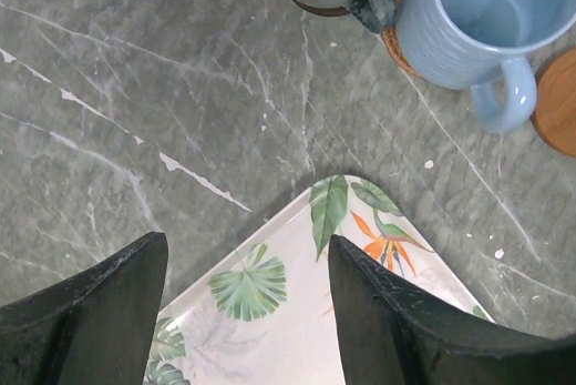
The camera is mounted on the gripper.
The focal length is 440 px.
Hey, is the light blue cup at 490,0 within 7in of your fingertips right now? True or false? -> false
Relative to my fingertips, how far to the side is the woven coaster at 391,44 (inches)? -> right 4in
How far forward must the end effector still travel before its fingertips draw level with the woven coaster at 391,44 (inches)? -> 10in
